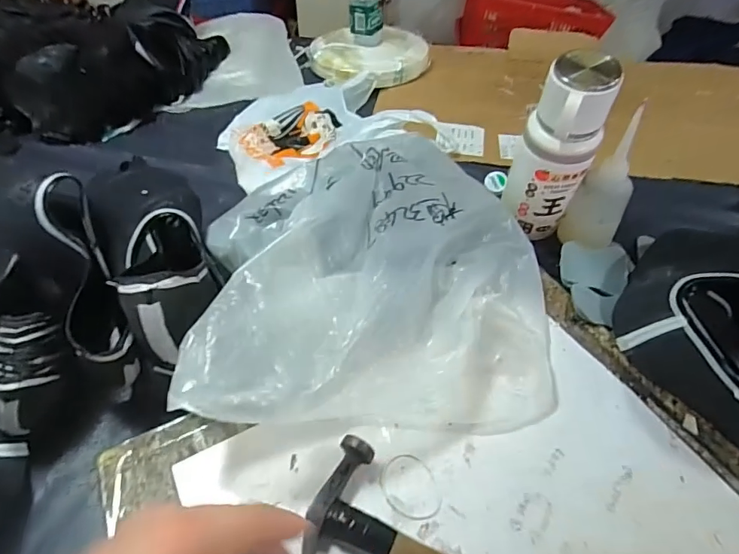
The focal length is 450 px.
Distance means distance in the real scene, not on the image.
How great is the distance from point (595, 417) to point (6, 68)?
0.952 m

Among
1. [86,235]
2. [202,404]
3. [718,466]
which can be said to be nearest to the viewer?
[202,404]

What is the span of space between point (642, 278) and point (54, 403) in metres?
0.598

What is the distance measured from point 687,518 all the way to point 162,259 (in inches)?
21.62

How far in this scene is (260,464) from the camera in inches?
14.76

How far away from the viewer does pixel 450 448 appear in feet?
1.280

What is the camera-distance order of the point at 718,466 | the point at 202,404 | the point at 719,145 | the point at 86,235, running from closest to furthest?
the point at 202,404, the point at 718,466, the point at 86,235, the point at 719,145

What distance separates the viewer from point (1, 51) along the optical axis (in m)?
0.731

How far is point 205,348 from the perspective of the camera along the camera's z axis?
344 mm

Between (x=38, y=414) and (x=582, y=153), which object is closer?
(x=38, y=414)

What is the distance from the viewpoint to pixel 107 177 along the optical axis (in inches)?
20.39

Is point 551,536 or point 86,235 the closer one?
point 551,536

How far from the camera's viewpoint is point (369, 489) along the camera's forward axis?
0.366 meters

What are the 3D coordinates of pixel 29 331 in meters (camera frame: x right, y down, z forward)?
(-0.282, 0.045, 0.377)

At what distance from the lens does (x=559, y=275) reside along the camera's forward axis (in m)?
0.534

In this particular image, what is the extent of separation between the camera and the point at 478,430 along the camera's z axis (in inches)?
15.75

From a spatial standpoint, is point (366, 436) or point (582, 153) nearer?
point (366, 436)

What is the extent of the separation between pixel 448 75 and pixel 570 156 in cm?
52.4

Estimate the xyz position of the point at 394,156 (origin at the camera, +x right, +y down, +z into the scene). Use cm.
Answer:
(2.9, -14.1, 52.8)

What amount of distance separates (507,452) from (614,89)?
342 millimetres

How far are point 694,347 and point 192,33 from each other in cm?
95.3

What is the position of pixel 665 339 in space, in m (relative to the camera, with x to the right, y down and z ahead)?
(0.280, 0.059, 0.429)

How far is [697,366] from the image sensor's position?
15.81 inches
